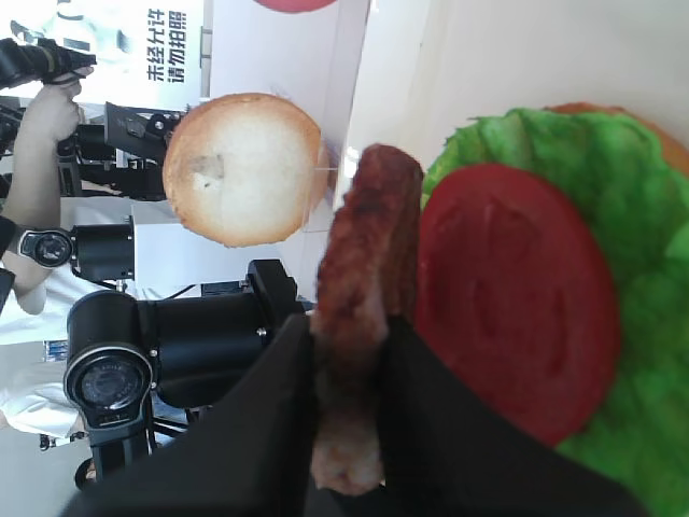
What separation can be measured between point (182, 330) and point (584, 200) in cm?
37.5

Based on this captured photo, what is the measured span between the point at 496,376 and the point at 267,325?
0.323m

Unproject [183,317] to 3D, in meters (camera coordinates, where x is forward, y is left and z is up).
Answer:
(0.449, 0.140, -0.064)

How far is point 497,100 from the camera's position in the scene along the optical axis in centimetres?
19.0

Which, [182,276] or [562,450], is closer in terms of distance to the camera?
[562,450]

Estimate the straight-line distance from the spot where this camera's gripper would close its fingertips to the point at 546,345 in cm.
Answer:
5.3

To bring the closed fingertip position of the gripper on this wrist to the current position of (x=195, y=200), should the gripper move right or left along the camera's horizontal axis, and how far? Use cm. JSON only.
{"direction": "left", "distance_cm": 8.7}

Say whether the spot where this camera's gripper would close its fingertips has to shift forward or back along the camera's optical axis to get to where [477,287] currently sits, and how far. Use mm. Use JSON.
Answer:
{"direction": "forward", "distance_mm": 36}

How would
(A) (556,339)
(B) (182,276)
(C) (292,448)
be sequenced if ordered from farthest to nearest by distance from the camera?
(B) (182,276), (A) (556,339), (C) (292,448)

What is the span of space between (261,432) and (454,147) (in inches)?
5.02

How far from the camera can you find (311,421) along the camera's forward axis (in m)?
0.107

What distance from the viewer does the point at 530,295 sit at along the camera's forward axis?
139 mm

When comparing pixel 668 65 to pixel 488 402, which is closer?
pixel 668 65

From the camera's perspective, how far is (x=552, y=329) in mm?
132

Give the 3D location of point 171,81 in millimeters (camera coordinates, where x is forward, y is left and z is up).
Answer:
(2839, 945, 860)

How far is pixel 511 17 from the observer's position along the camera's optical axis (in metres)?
0.181

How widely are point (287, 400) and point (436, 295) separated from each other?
0.104 m

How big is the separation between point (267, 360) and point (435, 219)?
0.096 metres

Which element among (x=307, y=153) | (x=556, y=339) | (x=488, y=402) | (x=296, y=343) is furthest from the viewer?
(x=307, y=153)

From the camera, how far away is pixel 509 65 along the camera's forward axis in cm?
18.3

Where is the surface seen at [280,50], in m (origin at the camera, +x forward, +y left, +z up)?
(0.418, 0.053, 0.152)

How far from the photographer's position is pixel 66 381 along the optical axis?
39.4 centimetres

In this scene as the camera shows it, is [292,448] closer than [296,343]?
Yes

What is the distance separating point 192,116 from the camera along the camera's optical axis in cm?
28.4

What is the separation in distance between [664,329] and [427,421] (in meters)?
0.071

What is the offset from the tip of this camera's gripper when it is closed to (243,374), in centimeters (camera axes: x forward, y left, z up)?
(33.8, 9.0, -9.1)

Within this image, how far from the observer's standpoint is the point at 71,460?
10.947ft
